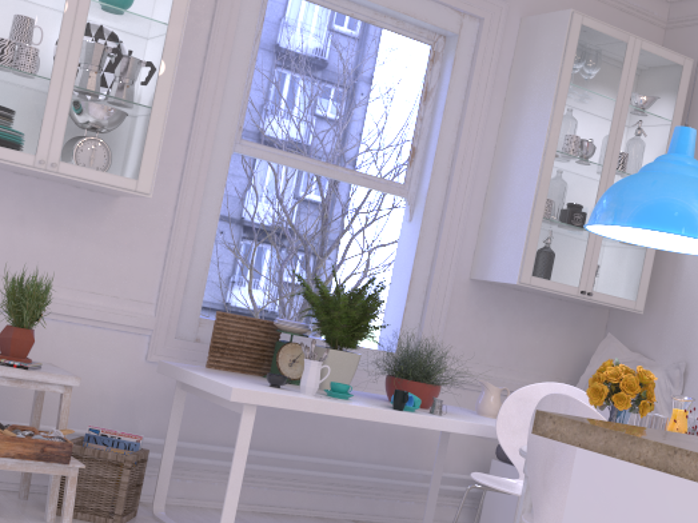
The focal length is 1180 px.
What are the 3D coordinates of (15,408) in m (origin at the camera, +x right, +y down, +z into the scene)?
(-1.33, 0.59, 4.80)

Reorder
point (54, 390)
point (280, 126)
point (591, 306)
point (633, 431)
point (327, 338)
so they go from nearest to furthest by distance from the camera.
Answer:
point (633, 431), point (54, 390), point (327, 338), point (280, 126), point (591, 306)

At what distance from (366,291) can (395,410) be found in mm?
567

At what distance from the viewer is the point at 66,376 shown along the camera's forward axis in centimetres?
430

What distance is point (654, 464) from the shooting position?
1869mm

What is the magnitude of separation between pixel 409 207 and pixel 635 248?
1.15 metres

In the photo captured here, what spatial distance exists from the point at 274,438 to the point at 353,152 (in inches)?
54.7

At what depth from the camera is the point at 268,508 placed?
5.29m

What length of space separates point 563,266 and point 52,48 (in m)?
2.53

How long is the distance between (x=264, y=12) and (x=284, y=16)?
103 mm

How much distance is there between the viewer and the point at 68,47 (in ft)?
14.5

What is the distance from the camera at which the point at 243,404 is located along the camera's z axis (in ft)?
13.8

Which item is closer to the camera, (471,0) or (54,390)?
(54,390)

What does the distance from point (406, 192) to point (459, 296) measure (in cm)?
57

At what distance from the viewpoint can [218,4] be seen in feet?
16.7

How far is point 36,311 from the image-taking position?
14.2 feet

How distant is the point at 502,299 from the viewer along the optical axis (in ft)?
19.5

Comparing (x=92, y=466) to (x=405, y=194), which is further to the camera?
(x=405, y=194)

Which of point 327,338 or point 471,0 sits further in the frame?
point 471,0

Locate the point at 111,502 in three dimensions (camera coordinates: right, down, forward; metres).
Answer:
(-0.88, 0.90, 4.45)

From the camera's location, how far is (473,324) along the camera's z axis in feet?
19.2

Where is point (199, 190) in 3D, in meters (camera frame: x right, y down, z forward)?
(-0.63, -0.30, 5.12)

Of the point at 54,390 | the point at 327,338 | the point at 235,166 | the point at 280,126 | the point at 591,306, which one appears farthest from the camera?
the point at 235,166
